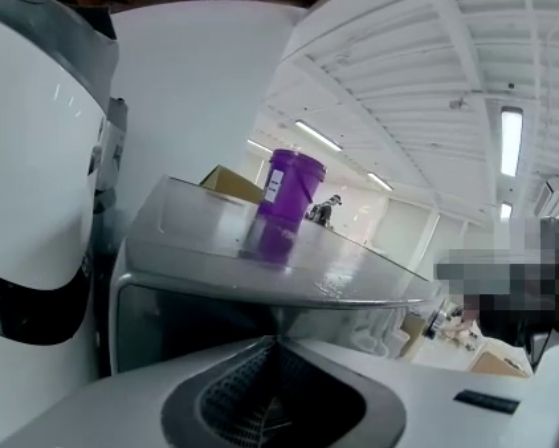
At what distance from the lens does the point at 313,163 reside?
516mm

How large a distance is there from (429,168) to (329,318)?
180.01 inches

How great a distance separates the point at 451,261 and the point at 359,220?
262.77 inches

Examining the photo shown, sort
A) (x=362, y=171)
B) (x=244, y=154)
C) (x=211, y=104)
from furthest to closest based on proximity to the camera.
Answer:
(x=362, y=171) > (x=244, y=154) > (x=211, y=104)

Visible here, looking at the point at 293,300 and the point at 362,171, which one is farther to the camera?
the point at 362,171

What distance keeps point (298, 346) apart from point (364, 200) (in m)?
6.889

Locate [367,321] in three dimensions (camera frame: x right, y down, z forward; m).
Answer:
(0.072, 0.077, 0.143)

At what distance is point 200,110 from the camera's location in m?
1.217

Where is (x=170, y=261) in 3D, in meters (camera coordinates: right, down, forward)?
(-0.053, 0.018, 0.088)

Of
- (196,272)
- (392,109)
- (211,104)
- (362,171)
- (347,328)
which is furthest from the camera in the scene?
(362,171)

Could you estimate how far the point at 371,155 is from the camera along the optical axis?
4006mm

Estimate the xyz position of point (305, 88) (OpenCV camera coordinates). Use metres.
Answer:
(0.381, -1.952, 2.581)

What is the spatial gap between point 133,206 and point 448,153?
13.217 feet

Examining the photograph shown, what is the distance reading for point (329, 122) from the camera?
3.395 meters

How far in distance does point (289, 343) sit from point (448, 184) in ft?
16.660

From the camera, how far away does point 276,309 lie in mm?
112

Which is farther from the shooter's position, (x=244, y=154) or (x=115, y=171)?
(x=244, y=154)

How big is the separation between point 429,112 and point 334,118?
1.536m

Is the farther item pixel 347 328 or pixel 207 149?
pixel 207 149

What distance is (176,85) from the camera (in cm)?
106.5

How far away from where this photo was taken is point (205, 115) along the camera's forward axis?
1.252m

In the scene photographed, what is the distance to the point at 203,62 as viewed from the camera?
109.2 cm

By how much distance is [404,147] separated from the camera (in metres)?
3.195
